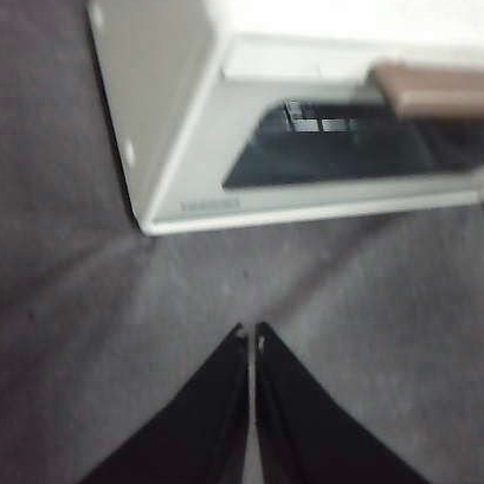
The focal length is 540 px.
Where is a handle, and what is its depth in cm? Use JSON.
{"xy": [418, 92], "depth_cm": 24.4}
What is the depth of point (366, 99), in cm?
28.1
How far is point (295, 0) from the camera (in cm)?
22.6
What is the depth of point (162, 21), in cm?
26.5
